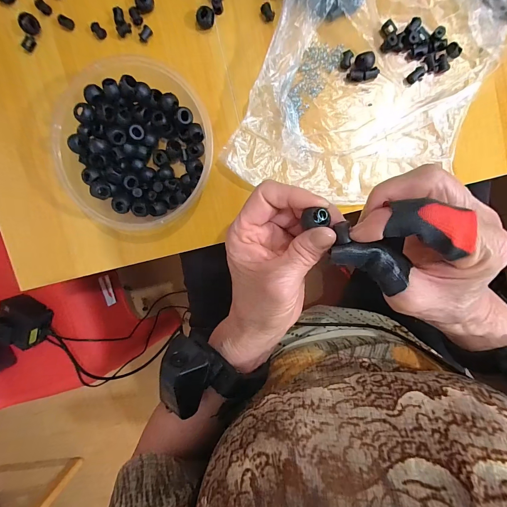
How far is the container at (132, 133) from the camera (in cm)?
28.1
